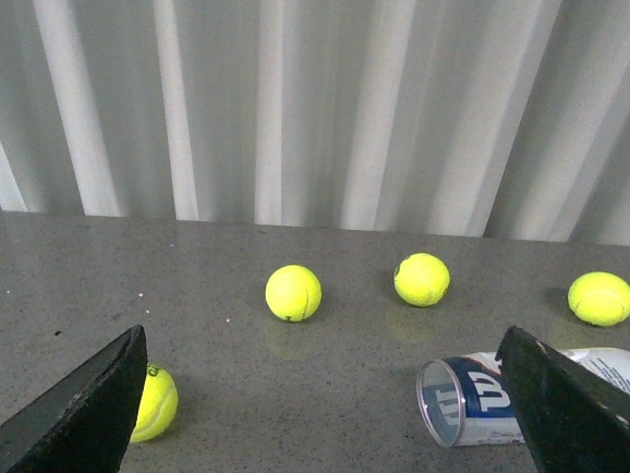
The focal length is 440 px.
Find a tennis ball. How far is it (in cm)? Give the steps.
Pixel: (600, 295)
Opposite edges: (598, 271), (598, 325)
Span in pixels = 325 - 271 = 54 px
Actual span ~ 6.7 cm
Depth = focal length * actual span / span in pixels = 440 * 6.7 / 54 = 54.6 cm
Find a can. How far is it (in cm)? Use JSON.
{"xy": [467, 410], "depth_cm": 35.6}
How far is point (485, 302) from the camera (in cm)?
59.0
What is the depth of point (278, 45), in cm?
58.7
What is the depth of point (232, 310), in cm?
54.6
